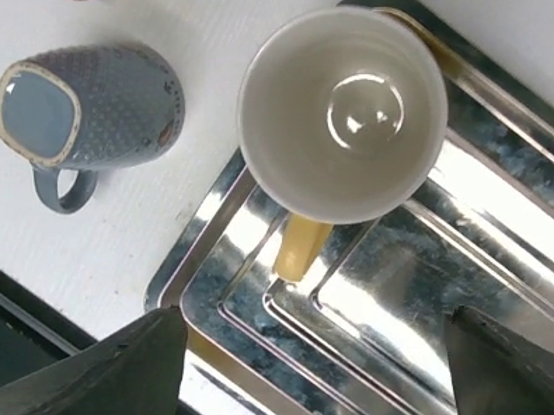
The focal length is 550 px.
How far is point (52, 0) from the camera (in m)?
0.315
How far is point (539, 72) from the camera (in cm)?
28.4
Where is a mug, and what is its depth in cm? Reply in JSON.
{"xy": [342, 97], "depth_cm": 30.0}
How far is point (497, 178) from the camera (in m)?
0.303
